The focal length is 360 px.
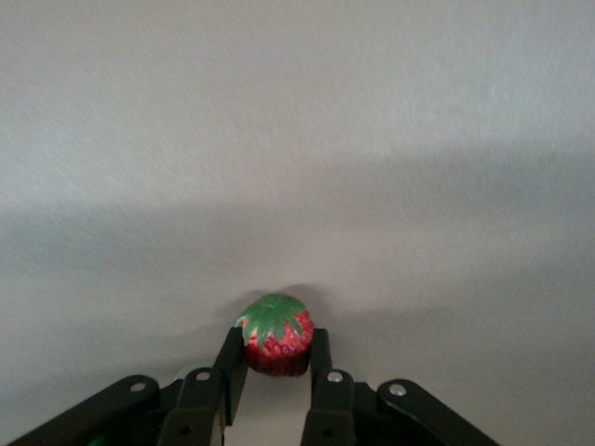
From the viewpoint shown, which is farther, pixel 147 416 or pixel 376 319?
pixel 376 319

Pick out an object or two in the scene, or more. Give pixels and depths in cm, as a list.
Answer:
- red strawberry (275,342): 13.9 cm

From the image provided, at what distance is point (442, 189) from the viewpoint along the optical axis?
15.8 centimetres

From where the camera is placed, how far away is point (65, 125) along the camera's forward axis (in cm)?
15.4

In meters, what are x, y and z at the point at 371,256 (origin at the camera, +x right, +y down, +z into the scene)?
(0.032, 0.013, 0.162)

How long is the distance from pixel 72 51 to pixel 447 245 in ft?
0.60

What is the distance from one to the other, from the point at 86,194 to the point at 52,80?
0.05 m

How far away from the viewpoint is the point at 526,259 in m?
0.16

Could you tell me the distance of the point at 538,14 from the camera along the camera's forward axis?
0.15 m

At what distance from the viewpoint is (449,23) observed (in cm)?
14.8

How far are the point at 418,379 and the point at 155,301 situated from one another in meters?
0.13

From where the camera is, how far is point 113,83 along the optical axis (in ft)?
0.50

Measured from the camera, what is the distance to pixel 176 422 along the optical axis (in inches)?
3.46

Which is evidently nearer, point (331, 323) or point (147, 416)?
point (147, 416)

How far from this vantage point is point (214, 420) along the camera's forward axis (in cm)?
9.0

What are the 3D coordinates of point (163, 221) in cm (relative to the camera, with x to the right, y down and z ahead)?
(-6.1, -0.2, 16.0)

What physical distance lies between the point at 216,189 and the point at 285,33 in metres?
0.07
